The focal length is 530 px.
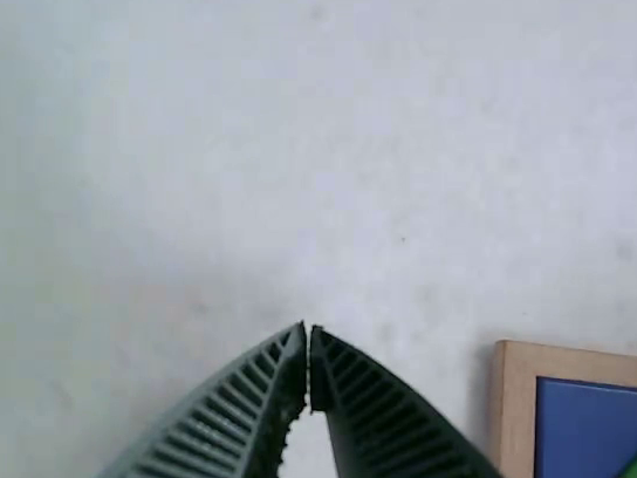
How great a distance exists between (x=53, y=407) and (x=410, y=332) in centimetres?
10.3

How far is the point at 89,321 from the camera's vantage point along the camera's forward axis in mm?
153

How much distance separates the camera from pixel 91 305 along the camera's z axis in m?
0.154

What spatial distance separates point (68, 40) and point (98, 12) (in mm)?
13

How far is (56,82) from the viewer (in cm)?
16.4

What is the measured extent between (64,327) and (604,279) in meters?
0.163

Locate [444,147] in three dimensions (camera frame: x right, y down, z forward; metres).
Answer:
(0.041, -0.030, 0.172)

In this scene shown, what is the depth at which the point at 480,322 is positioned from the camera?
0.527ft

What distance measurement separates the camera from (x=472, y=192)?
17.0 cm

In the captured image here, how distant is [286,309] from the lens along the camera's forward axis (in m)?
0.157

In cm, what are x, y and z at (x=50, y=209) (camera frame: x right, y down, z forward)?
(-7.8, -0.9, 15.7)

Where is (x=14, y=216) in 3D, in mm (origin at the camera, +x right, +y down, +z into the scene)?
(-88, -7, 156)

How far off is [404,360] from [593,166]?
90 millimetres

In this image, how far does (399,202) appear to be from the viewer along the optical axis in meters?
0.167

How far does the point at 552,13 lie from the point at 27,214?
0.183 meters

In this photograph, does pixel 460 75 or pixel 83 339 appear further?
pixel 460 75

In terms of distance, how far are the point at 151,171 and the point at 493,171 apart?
10.7 cm

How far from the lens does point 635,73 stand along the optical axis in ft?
0.602

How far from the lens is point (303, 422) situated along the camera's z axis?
150mm
